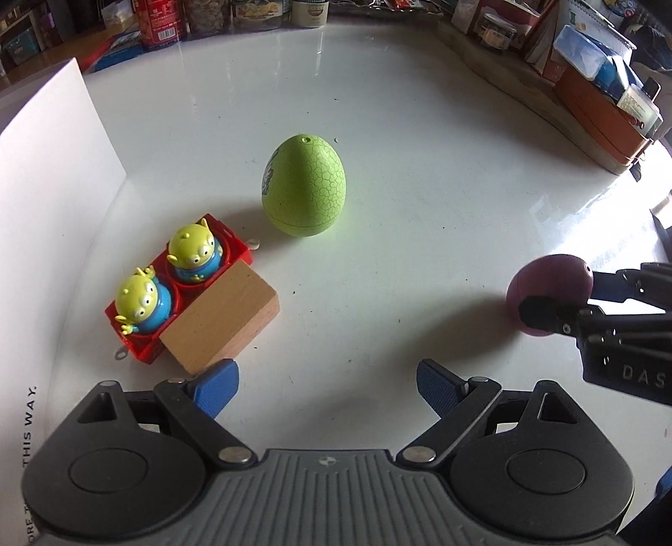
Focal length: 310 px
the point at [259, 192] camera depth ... 8.2in.
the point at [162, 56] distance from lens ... 11.7in.
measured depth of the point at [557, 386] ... 3.2in.
